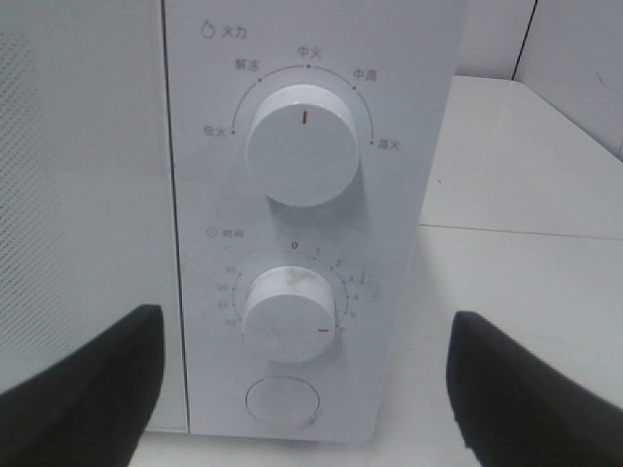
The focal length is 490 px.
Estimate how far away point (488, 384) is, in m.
0.101
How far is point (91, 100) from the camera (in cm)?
16.6
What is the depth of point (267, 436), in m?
0.247
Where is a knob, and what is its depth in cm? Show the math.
Pixel: (288, 321)
Edge pixels: (289, 266), (289, 362)
Apparent span = 362 - 266 = 96 px
True span ≈ 4.0 cm
Depth = focal length × true span / apparent span = 490 × 4.0 / 96 = 20.4 cm
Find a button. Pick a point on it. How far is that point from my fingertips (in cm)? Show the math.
Where the fingertips would meet: at (312, 342), depth ≈ 12.0 cm
Button: at (284, 401), depth ≈ 23.3 cm
Forward = object depth - fingertip depth = 23.3 - 12.0 = 11.3 cm
Right of the fingertips ≈ -1.3 cm
Down from the fingertips ≈ 5.7 cm
Straight-line distance = √(forward² + right² + down²) = √(11.3² + (-1.3)² + 5.7²) = 12.7 cm
